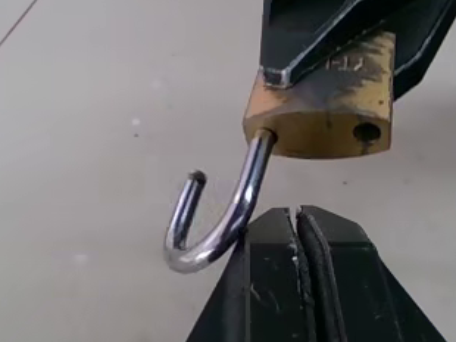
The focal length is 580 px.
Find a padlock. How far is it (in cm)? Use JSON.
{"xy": [325, 102], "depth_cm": 9.7}
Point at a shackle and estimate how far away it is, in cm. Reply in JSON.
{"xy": [243, 198], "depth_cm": 9.2}
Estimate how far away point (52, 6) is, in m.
0.39
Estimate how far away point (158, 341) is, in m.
0.21
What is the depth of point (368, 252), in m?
0.08
